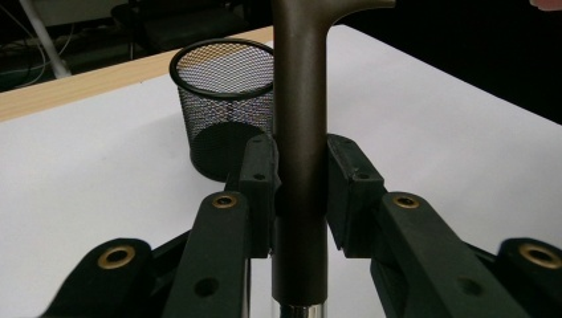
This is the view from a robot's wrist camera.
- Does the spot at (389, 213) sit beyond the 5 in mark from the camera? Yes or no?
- No
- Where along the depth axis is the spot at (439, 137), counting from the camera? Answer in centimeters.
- 34.1 cm
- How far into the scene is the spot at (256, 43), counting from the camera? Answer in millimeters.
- 248 mm
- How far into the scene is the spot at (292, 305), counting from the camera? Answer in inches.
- 3.4 in
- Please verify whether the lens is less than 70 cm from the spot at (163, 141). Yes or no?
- Yes
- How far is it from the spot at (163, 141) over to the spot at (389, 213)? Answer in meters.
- 0.277 m
